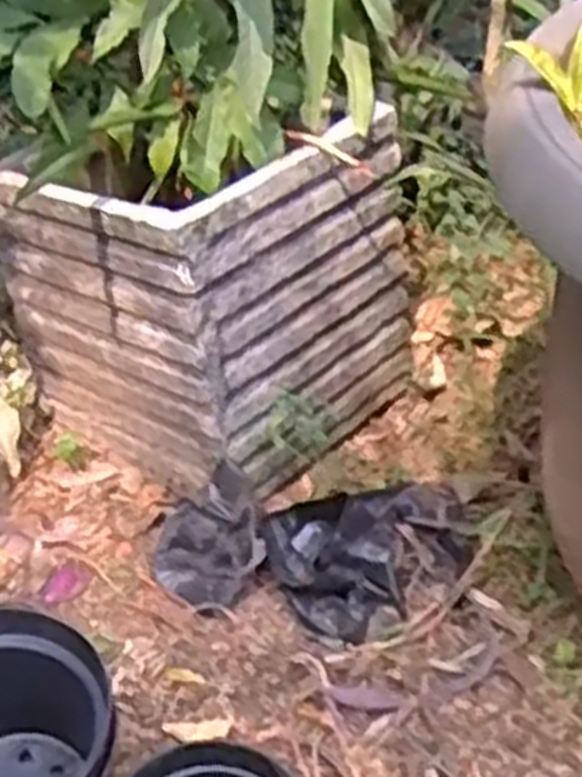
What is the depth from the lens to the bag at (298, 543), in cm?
100.5
